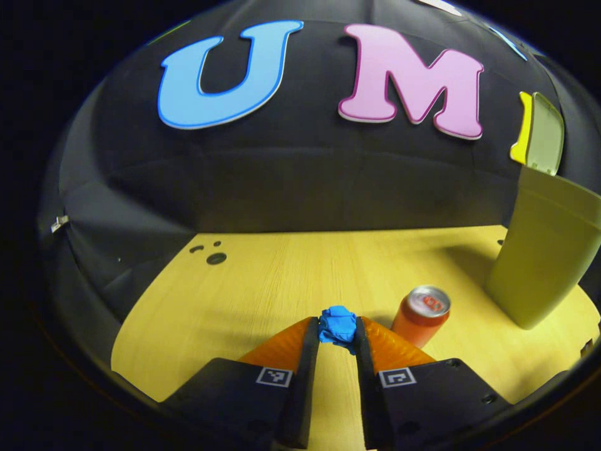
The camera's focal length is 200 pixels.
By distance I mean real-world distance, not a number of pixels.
**Can you measure pixel [251, 134] to pixel [321, 134]?**
5.6 inches.

**Depth reading at pixel [446, 201]?**
16.5 inches.

**Pixel [476, 216] is less than 9 inches from camera, true?**
No.

**camera to pixel [251, 134] distance pls**
14.3 inches.

**depth check: pixel [321, 134] vs pixel [462, 341], which is farther**
Pixel [321, 134].

**What's the distance to pixel [499, 178] from the camera position?**
13.4 inches.

**How far back from the lens is pixel [409, 117]?**
12.2 inches.

